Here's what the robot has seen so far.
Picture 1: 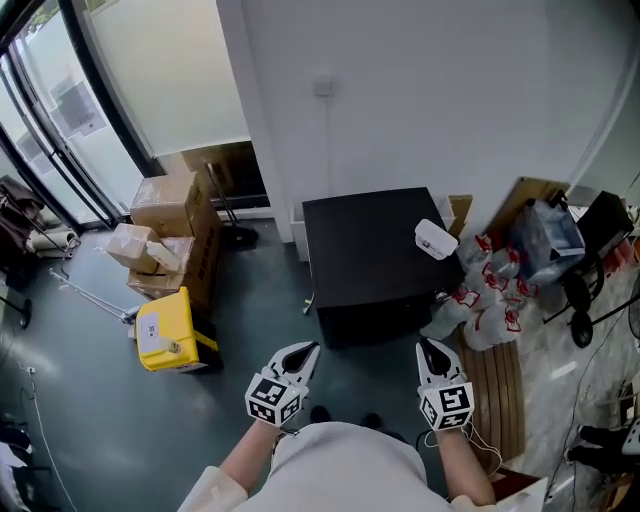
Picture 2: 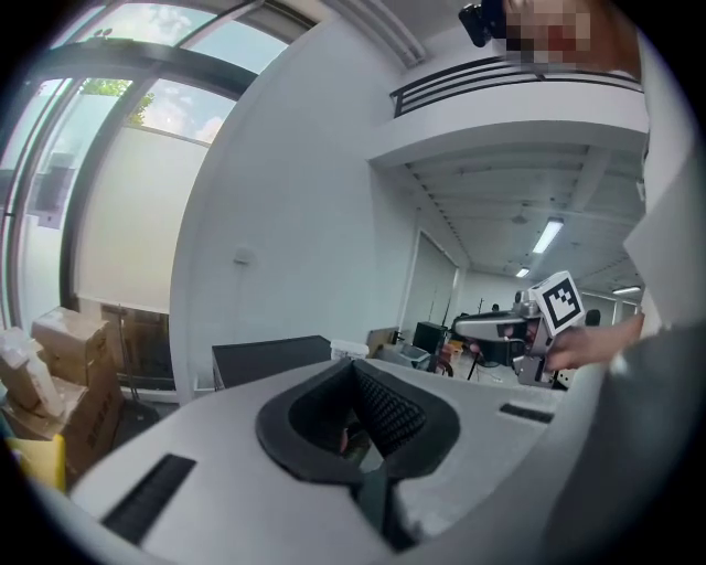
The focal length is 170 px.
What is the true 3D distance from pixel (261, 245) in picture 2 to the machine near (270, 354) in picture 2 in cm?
65

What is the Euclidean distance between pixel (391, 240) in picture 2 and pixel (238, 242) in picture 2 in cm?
154

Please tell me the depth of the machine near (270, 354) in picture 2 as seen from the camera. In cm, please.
64

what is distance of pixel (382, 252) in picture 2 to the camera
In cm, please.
181

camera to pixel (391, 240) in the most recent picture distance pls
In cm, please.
189

